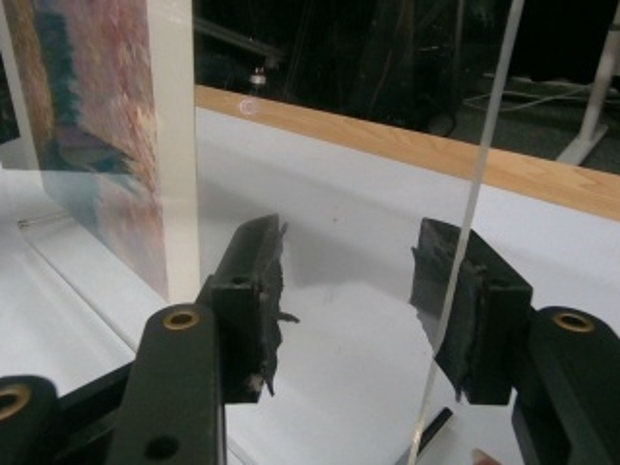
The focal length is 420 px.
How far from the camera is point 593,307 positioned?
0.214 m

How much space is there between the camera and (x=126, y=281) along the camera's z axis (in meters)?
0.280

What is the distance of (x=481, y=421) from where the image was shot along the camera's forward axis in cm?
17.7

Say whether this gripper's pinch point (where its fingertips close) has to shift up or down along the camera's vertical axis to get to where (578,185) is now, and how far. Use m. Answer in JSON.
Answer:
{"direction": "up", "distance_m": 0.044}

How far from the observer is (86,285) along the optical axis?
0.283 metres

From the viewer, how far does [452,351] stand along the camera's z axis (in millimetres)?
86

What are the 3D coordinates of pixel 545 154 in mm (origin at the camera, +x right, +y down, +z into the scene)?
(842, -281, 1501)

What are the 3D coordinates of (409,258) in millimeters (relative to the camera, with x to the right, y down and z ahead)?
(20, 5, 84)

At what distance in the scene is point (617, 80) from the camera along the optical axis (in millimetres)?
1686

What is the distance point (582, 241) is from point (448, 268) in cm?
21.9

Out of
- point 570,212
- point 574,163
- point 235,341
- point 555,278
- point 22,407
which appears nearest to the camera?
point 22,407

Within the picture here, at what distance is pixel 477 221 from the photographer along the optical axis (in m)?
0.278

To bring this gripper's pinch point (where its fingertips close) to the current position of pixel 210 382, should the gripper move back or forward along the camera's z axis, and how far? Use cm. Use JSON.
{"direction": "back", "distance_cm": 5.3}

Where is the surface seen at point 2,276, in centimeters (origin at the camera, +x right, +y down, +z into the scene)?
(-22.3, 3.2, 30.4)

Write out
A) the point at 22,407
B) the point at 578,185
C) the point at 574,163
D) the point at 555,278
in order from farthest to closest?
the point at 574,163
the point at 578,185
the point at 555,278
the point at 22,407

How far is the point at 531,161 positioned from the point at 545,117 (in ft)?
5.280

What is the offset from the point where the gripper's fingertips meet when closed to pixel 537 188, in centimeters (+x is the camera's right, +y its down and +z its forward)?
(17.1, -4.1, 21.9)

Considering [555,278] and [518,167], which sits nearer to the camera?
[555,278]

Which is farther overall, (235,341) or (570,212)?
(570,212)

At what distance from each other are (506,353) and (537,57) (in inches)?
85.80

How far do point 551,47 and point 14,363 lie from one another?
2153mm

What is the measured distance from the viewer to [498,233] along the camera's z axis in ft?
0.874

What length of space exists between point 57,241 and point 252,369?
1.022 ft

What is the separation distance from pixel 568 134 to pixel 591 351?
1819mm

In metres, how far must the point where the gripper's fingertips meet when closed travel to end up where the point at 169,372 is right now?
0.060

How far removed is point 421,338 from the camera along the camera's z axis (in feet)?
0.287

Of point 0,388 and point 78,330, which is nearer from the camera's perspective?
point 0,388
